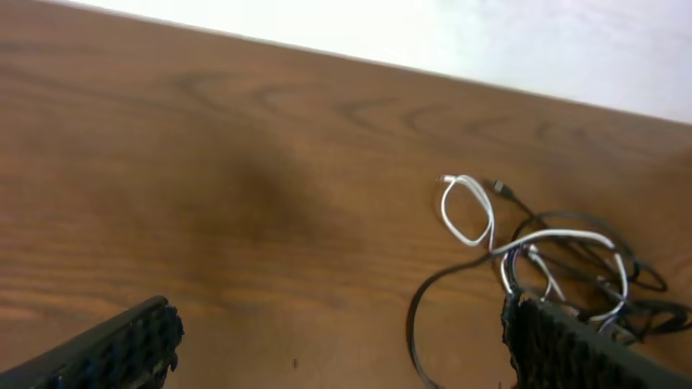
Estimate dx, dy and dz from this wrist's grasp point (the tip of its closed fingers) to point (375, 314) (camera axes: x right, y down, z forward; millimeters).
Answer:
(27, 83, 246)

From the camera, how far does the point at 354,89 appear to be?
480 millimetres

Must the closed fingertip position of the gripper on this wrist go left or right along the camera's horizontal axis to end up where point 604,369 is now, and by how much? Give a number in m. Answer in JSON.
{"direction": "right", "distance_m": 0.049}

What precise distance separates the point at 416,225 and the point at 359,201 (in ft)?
0.238

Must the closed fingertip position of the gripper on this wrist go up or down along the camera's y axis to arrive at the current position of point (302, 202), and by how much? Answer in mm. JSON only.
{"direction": "up", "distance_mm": 26}

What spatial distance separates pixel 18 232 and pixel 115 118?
0.441 feet

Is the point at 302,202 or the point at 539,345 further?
the point at 302,202

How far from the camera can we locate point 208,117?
389 mm

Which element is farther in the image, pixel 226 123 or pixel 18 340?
pixel 226 123

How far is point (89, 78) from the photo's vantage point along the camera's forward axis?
1.205 ft

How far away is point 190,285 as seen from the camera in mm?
303

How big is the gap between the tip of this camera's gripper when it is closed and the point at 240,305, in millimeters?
241

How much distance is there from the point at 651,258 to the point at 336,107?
0.500 m

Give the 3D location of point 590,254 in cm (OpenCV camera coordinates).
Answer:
(32.6, 8.0, 46.8)

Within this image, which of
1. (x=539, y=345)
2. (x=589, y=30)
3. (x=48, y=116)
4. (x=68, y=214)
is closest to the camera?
(x=539, y=345)

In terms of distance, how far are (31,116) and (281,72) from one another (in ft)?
0.856

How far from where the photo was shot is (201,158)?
0.363 metres

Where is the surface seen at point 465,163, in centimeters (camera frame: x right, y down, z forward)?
(15.9, -4.3, 47.8)

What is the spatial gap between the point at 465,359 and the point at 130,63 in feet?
1.574

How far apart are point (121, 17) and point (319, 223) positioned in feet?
1.137

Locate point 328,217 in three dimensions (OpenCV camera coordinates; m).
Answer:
(-0.022, 0.024, 0.375)

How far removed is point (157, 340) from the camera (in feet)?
0.289

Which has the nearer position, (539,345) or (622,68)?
(539,345)

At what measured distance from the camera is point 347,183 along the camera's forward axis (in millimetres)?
404

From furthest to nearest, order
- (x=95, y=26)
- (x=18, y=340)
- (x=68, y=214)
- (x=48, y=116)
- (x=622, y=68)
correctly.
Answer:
(x=622, y=68)
(x=95, y=26)
(x=48, y=116)
(x=68, y=214)
(x=18, y=340)

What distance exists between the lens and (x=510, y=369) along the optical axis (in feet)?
1.171

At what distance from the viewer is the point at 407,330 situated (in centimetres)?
34.3
